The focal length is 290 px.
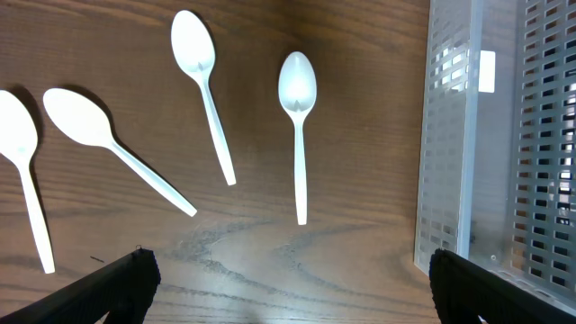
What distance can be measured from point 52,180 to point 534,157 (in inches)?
18.76

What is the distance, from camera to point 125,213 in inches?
10.99

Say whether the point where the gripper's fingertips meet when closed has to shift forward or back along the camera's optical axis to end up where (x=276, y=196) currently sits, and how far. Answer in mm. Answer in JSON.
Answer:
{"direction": "forward", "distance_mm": 199}

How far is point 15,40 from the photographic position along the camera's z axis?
27.0 centimetres

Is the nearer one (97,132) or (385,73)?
(97,132)

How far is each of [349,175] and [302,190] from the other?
0.05m

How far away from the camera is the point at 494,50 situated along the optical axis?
319mm

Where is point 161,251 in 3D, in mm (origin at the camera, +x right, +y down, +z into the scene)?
(-125, 86, 282)

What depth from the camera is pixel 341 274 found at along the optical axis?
0.987 feet

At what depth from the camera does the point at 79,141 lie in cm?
27.1

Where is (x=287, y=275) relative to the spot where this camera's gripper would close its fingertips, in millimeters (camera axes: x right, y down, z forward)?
(-2, 81, 200)

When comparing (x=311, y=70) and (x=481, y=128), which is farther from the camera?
(x=481, y=128)

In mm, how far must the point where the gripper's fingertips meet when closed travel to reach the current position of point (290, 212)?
201

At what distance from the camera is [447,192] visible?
10.21 inches

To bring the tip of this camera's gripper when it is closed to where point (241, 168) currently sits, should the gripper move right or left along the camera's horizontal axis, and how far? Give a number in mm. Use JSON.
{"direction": "left", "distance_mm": 47}

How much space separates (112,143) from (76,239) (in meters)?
0.10

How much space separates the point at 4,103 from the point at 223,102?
19.3 centimetres

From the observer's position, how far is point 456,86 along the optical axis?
0.836 feet

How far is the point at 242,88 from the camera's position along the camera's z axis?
292 millimetres

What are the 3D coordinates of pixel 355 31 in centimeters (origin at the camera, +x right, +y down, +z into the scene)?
(6.8, -13.8, 30.5)

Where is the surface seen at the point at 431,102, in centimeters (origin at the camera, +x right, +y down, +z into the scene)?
(14.4, -6.2, 29.7)

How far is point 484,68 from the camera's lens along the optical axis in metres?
0.32

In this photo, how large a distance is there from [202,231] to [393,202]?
198mm

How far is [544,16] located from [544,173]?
16.0 centimetres
